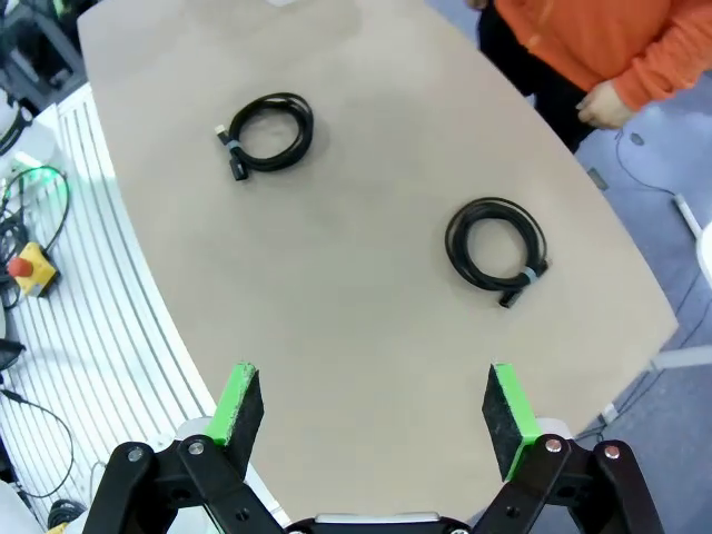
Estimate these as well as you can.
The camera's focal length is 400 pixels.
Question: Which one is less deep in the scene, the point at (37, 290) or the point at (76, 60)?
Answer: The point at (37, 290) is closest.

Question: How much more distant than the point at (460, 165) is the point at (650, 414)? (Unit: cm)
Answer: 74 cm farther.

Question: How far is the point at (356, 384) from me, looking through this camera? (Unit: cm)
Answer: It's 46 cm away.

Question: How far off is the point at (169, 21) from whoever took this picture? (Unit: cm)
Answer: It's roughly 60 cm from the lens.

